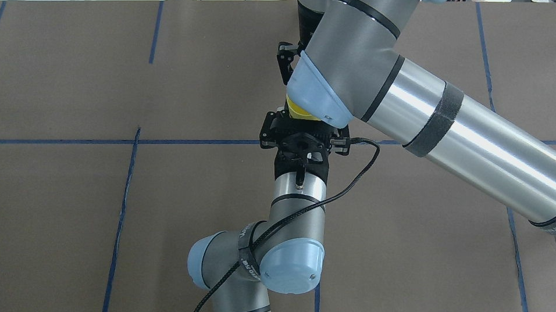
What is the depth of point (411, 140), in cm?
40.5
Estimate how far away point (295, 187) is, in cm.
54.3
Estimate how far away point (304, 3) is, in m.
0.484
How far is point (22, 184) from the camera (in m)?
0.858
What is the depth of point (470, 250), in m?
0.818
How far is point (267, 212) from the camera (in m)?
0.840
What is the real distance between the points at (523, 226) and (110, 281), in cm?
82.7
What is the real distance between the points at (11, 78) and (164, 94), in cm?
36.0
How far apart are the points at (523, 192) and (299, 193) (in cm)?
26.7
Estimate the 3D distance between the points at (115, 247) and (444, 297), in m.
0.658
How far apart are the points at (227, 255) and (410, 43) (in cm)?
72.3
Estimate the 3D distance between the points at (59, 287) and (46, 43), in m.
0.596
